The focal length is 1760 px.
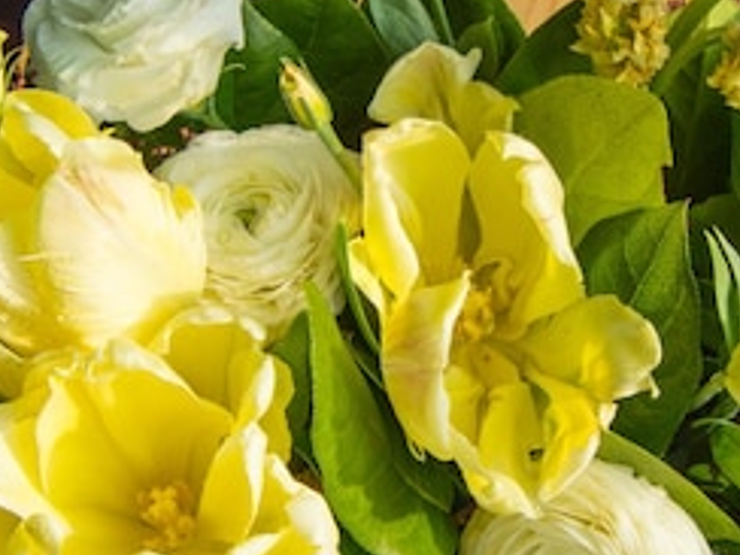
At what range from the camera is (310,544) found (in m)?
0.49

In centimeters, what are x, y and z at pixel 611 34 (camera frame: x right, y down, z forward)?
(8, -8, 56)

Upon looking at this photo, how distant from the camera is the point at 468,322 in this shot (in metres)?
0.54

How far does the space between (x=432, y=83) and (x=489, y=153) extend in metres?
0.05

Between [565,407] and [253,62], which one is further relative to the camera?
[253,62]

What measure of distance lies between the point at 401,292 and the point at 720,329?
0.13 metres

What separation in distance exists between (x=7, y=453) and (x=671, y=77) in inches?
10.4

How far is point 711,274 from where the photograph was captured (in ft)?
1.97

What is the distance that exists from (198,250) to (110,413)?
0.18 feet

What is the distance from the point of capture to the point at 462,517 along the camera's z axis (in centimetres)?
60

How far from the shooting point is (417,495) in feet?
1.83

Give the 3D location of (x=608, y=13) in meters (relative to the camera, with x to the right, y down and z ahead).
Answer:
(0.08, -0.08, 0.55)

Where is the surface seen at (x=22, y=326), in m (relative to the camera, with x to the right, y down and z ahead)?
(-0.10, 0.01, 0.52)

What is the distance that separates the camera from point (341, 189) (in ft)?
1.77

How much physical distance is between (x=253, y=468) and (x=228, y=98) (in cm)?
18

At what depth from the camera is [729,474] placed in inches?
22.5

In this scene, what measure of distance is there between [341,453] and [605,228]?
0.11m

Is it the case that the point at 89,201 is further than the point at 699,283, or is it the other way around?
the point at 699,283

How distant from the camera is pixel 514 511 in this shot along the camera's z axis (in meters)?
0.51

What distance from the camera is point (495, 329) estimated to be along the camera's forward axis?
55 centimetres
